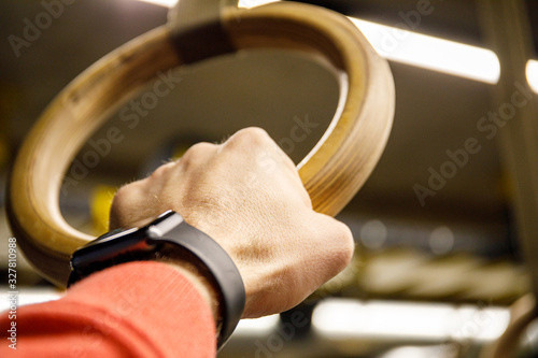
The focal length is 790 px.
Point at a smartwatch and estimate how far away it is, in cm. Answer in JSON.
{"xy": [169, 247], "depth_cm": 38.9}
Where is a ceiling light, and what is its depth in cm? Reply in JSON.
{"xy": [407, 320], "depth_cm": 348.0}
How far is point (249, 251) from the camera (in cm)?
40.6
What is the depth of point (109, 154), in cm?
214.4
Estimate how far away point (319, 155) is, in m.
0.432
